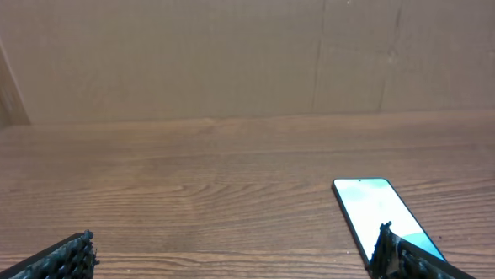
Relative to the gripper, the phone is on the right.
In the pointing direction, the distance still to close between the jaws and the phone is twenty centimetres.
